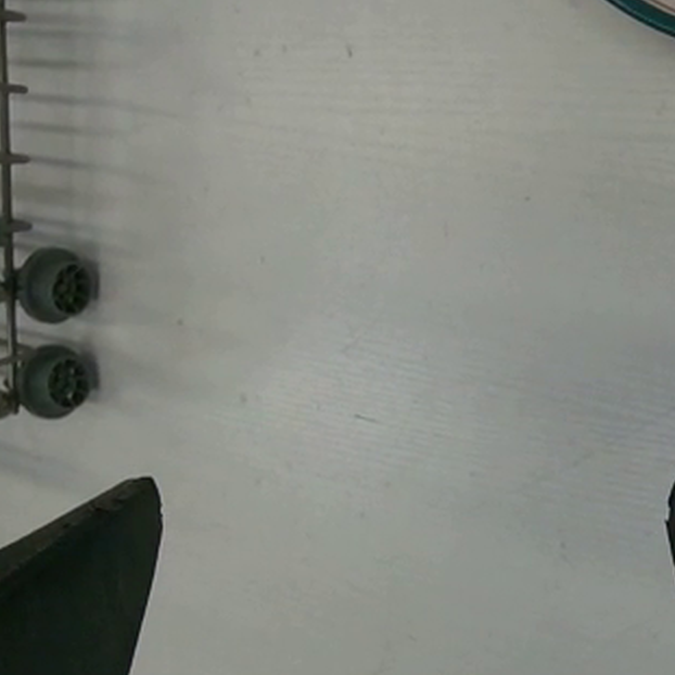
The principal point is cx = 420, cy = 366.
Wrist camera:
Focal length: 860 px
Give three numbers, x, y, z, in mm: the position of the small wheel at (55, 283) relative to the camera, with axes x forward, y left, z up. (389, 167, 38)
